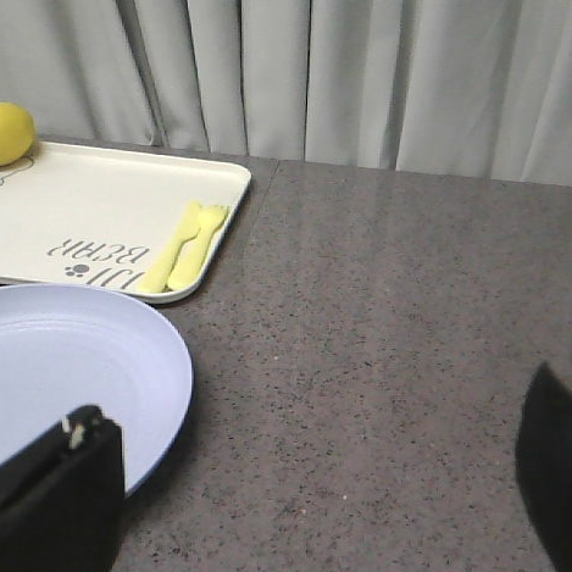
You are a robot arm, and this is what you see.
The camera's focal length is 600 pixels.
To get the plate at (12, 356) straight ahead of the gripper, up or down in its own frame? down
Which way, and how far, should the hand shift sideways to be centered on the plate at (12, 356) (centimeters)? 20.7 to the left
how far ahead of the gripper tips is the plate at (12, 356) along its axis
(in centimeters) 27.6
